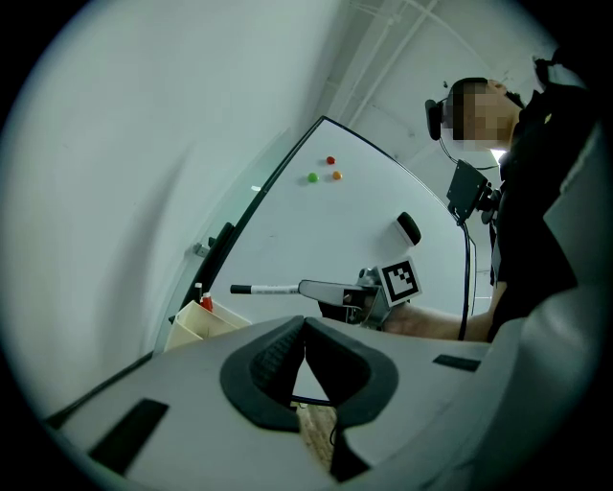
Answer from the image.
Relative to the camera, the point at <353, 277> sits at a depth of 13.6 inches.
The z-distance from the camera to the point at <426, 155> is 64.9 inches.
The range offset of the point at <401, 147> beyond the point at <310, 194> is 57.7 inches.
From where the picture was taken, the point at <238, 159> is about 32.4 inches away.
From the camera's viewpoint, the closer of the point at <275, 206> and the point at <369, 198> is the point at <275, 206>.
The point at <369, 198> and the point at <275, 206> are 11.2 inches apart.
